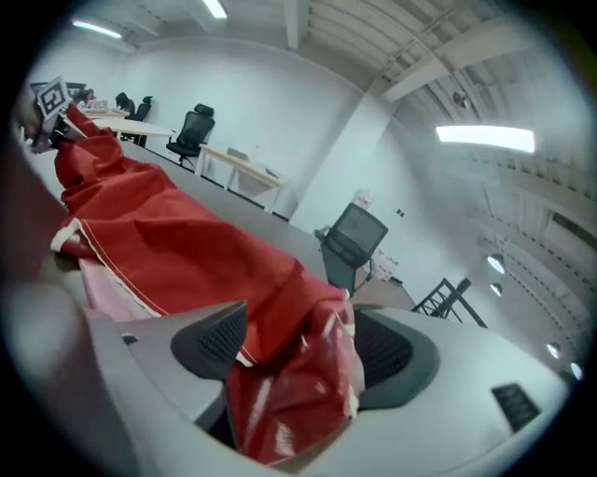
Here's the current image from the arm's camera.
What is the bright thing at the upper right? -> It is a long rectangular ceiling light.
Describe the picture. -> A gripper holds a piece of red fabric with pale edging in a white-walled office with desks, black chairs and ceiling lights.
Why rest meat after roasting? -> So it keeps its juices
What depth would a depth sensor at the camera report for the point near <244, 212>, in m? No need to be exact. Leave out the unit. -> 0.5
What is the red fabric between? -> The gripper's two jaws
